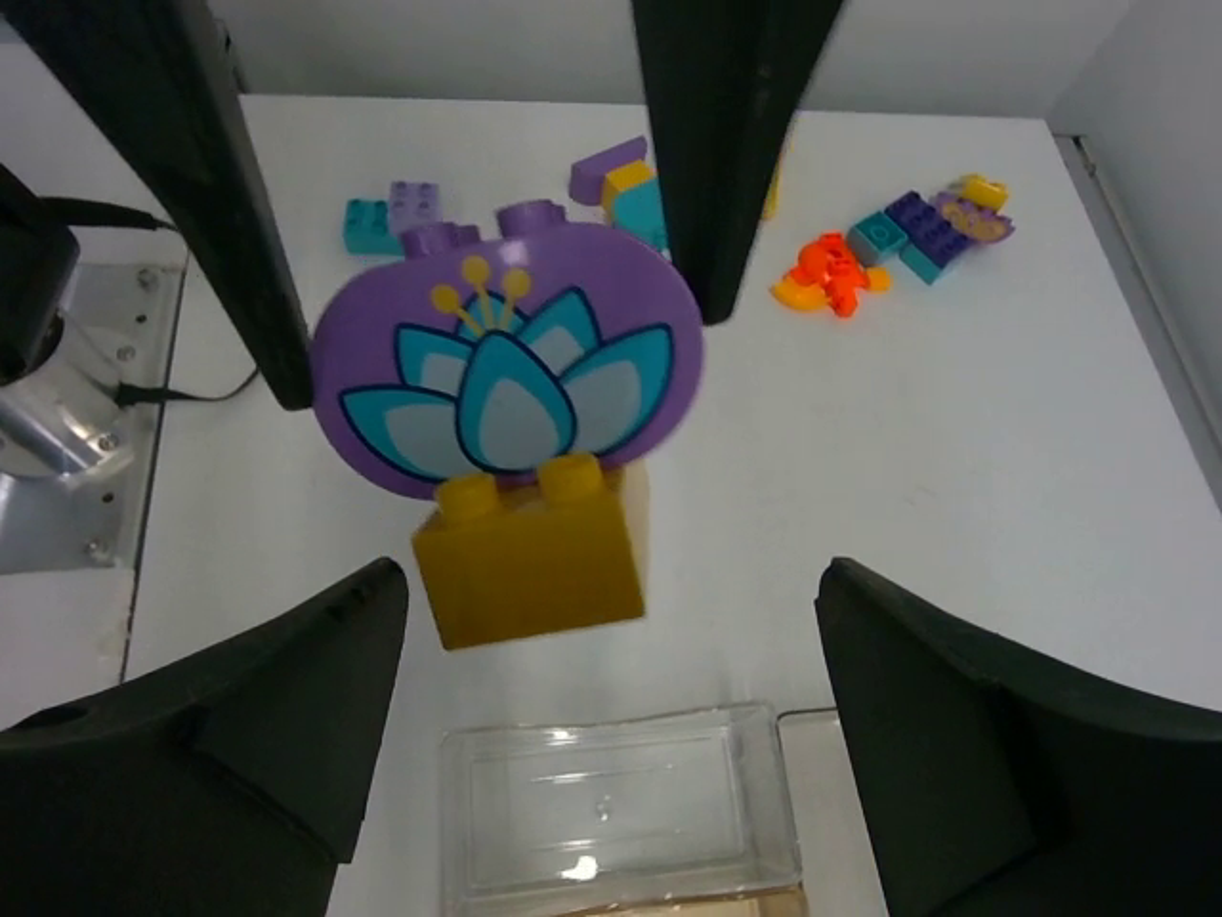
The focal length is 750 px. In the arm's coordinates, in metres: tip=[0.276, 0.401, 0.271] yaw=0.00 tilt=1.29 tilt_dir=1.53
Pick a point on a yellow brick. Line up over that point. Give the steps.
Yellow brick: at (524, 562)
Where the gripper would land: (610, 581)
Gap right in the image ≈ -0.018 m
Gap up in the image ≈ -0.008 m (measured in the arm's xy plane; from this camera angle, the point appears above the landing spot)
Image right, in the arm's axes = (cos(yaw), sin(yaw)) = (cos(0.00), sin(0.00)) = (1.000, 0.000)
Image up, in the arm's axes = (-sin(yaw), cos(yaw)) = (0.000, 1.000)
Move = gap right * image right + gap up * image up = -0.018 * (1.000, 0.000) + (-0.008) * (0.000, 1.000) = (-0.018, -0.008) m
Goal = tip + move = (0.276, 0.401) + (-0.018, -0.008) = (0.258, 0.393) m
Length of the move = sqrt((-0.018)^2 + (-0.008)^2) = 0.01970 m
Lined up before moving (within 0.02 m)? 0.01970 < 0.02, so yes
